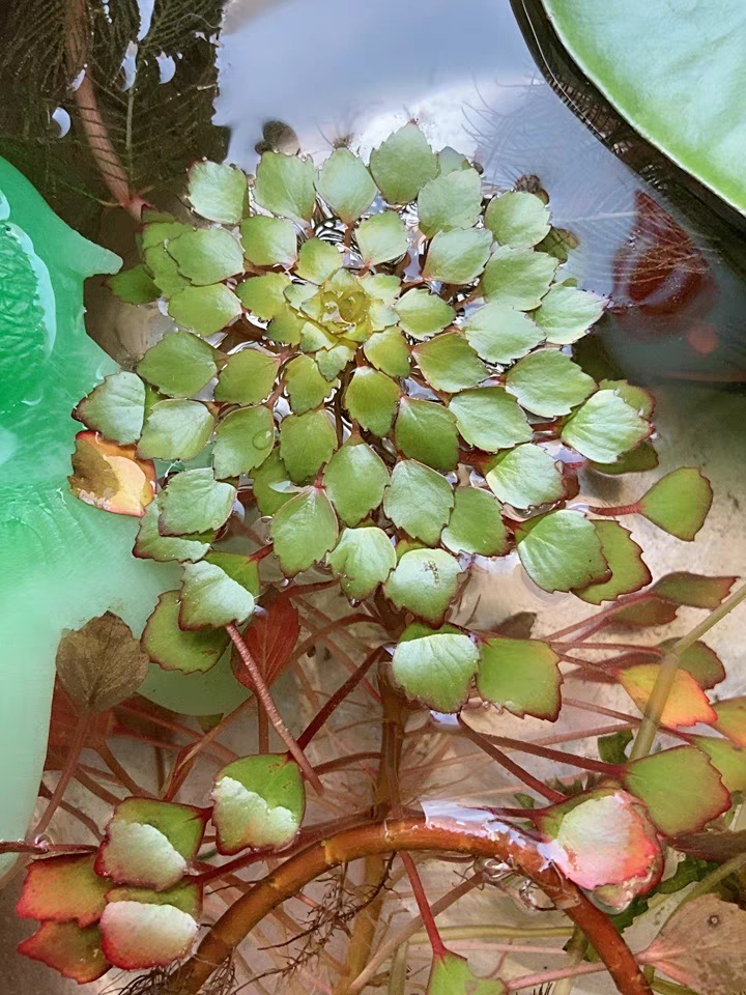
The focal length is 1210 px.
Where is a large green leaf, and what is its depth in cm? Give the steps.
Position in the image: (435, 665)
Opposite edges: (406, 627), (464, 701)
Span in pixels = sqrt((464 - 406)^2 + (701 - 627)^2) = 94 px
Physical span ≈ 1.8 cm
Depth = focal length * physical span / span in pixels = 1210 * 1.8 / 94 = 23.2 cm
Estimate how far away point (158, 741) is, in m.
0.274
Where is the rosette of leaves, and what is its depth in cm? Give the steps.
Position in the image: (371, 407)
Opposite edges: (138, 267), (646, 584)
Span in pixels = sqrt((646 - 138)^2 + (584 - 267)^2) = 599 px
Physical span ≈ 12.4 cm
Depth = focal length * physical span / span in pixels = 1210 * 12.4 / 599 = 25.0 cm
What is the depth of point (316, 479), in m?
0.247
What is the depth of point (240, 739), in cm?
27.3
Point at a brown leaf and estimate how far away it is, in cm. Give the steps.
Position in the image: (101, 663)
Opposite edges: (84, 709), (118, 617)
Span in pixels = sqrt((118 - 84)^2 + (709 - 617)^2) = 98 px
Physical span ≈ 2.0 cm
Depth = focal length * physical span / span in pixels = 1210 * 2.0 / 98 = 24.7 cm
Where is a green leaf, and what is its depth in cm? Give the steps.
Position in the image: (678, 789)
Opposite edges: (627, 766), (725, 811)
Span in pixels = sqrt((725 - 627)^2 + (811 - 766)^2) = 108 px
Physical span ≈ 2.1 cm
Depth = focal length * physical span / span in pixels = 1210 * 2.1 / 108 = 23.5 cm
